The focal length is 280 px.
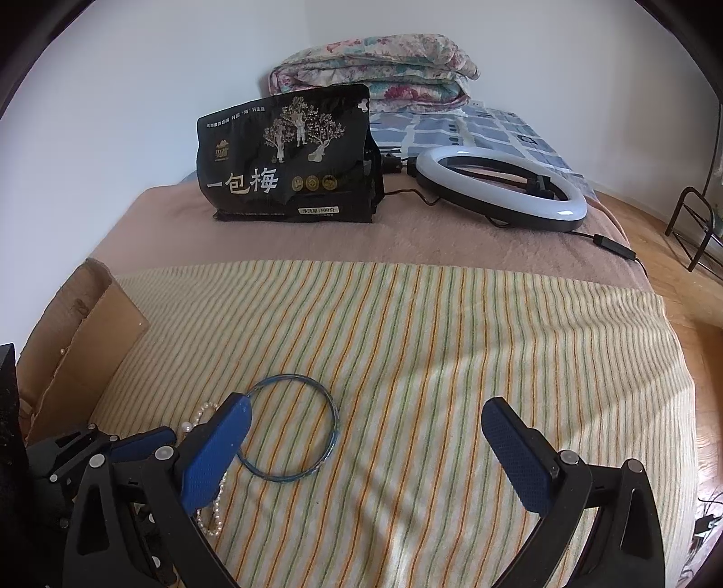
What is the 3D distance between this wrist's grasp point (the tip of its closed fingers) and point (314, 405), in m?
0.050

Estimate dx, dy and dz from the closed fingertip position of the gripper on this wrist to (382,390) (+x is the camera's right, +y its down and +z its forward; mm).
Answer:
(10, 9, 35)

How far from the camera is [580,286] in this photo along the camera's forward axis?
0.199m

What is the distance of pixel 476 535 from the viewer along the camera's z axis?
104 mm

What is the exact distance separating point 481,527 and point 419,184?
1.202 ft

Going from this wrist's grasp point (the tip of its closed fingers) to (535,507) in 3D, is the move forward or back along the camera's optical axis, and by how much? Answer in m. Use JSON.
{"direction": "back", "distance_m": 0.075}

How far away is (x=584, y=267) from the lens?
0.221 metres

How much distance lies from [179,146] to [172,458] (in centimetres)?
85.4

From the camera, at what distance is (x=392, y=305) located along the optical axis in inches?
8.15

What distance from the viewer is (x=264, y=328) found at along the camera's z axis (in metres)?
0.205

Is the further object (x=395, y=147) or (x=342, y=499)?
(x=395, y=147)

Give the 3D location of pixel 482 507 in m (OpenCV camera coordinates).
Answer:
(0.064, 0.104, 0.113)

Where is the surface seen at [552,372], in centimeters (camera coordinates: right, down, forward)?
(13.0, 3.9, 15.6)

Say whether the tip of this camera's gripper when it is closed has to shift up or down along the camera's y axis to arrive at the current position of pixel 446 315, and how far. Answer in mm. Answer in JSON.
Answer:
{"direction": "up", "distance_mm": 36}

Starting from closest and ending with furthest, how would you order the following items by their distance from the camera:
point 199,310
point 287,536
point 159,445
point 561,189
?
point 287,536 < point 159,445 < point 199,310 < point 561,189

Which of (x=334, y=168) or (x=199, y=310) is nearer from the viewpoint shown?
(x=199, y=310)

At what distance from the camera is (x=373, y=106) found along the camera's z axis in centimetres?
79.2

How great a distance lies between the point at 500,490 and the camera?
0.385ft

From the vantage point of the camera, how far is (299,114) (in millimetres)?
227

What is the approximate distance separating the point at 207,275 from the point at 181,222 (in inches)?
7.79

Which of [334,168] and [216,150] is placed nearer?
[334,168]

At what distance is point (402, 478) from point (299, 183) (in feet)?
0.926

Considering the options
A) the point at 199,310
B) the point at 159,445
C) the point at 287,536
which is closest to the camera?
the point at 287,536

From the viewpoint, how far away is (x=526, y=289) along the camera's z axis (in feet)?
0.671

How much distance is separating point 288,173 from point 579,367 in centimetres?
32.7

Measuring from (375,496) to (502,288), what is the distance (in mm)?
179

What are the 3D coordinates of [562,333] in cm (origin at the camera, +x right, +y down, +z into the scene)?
(14.9, 1.4, 16.9)
